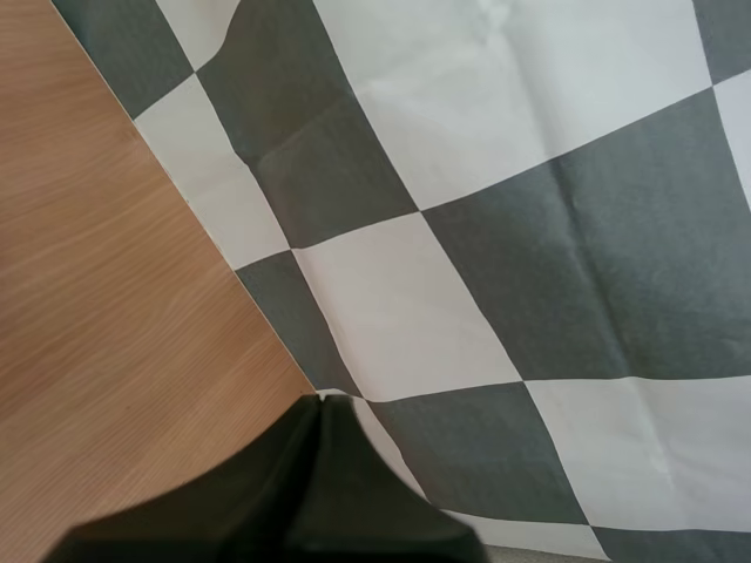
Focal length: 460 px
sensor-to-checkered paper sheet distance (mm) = 267
